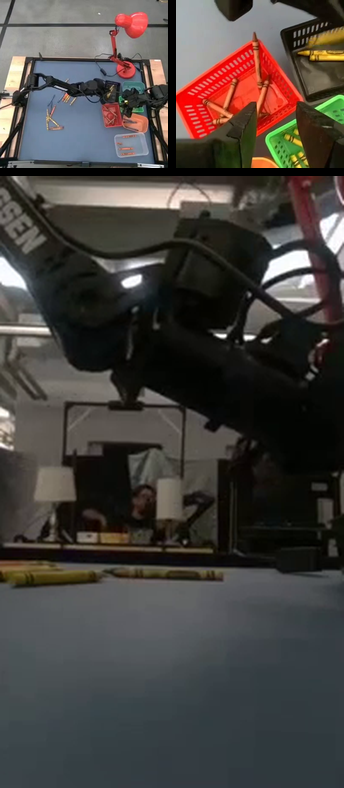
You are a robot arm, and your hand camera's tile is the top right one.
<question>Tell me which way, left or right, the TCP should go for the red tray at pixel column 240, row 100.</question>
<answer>Left</answer>
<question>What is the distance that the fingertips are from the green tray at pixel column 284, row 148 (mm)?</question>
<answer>Approx. 141 mm</answer>
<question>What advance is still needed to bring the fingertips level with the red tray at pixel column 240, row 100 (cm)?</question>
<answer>Approx. 13.4 cm</answer>
